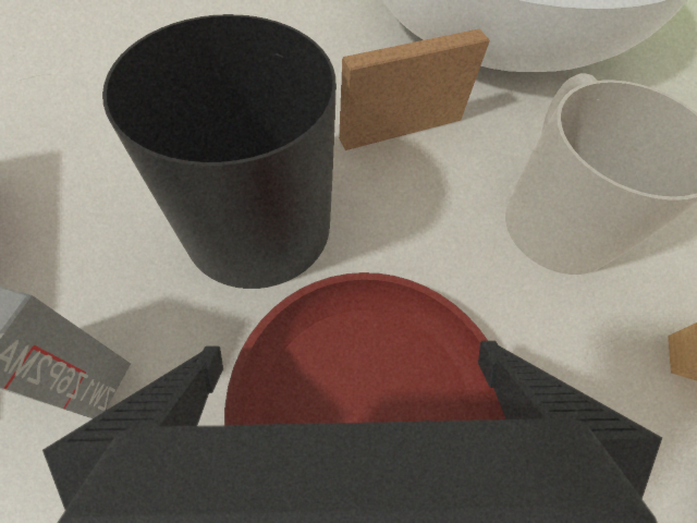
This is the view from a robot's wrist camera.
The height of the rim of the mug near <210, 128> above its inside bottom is 8.5 cm.
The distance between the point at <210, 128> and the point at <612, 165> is 21.9 cm.
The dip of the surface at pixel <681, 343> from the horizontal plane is 90°.
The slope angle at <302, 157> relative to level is 90°.
